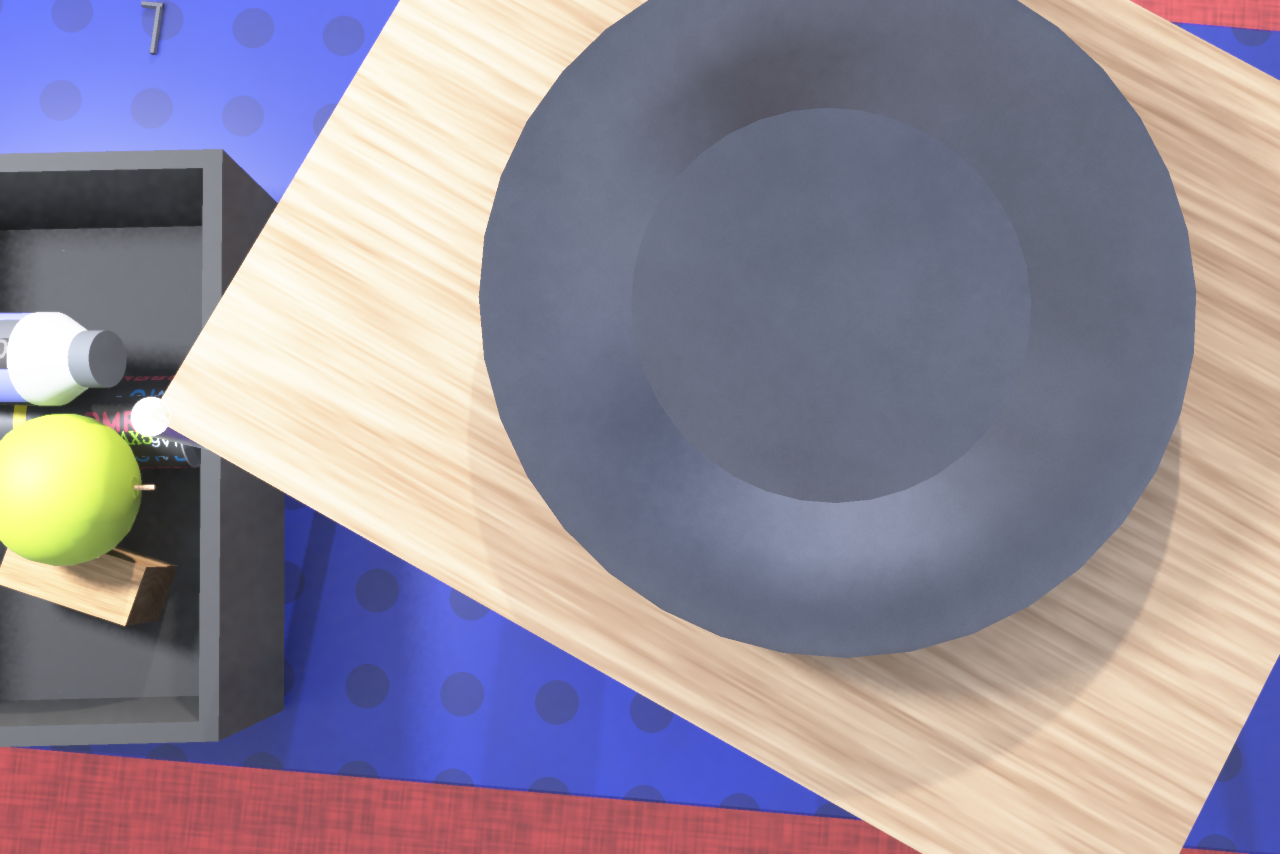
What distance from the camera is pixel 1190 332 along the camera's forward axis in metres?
0.452

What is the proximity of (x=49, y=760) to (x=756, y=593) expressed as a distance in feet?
3.760

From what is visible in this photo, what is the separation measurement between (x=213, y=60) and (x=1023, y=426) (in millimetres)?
562

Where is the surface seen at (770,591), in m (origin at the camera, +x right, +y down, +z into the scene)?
(0.046, 0.058, 0.448)

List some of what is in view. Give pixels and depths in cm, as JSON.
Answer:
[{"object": "plate", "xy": [837, 313], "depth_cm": 46.8}, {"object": "bottle", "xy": [54, 359], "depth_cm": 65.9}]

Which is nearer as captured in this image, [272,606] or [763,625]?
[763,625]

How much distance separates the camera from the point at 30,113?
781 millimetres

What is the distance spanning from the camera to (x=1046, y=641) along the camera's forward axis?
0.462 metres

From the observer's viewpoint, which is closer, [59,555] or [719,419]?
[719,419]

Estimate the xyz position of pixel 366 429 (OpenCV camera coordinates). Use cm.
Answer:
(-10.0, 0.1, 46.7)

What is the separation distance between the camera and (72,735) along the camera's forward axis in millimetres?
629

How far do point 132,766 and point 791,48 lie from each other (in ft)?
3.804

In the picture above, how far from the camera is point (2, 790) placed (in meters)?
1.334

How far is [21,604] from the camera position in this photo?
75.0 centimetres

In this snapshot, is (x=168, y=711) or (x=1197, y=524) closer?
(x=1197, y=524)

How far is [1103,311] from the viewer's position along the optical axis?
46.1 cm

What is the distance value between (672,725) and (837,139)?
399 millimetres

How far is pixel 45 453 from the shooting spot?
2.111 ft
